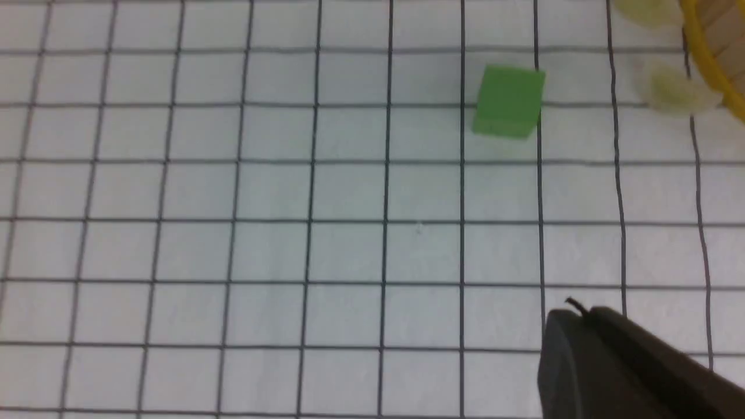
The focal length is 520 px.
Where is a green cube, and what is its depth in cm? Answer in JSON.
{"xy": [510, 93], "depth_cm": 31.3}
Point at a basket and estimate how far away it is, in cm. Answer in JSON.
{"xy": [712, 45], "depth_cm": 31.9}
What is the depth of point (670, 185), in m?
0.33
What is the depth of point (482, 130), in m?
0.33
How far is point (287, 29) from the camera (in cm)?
36.6
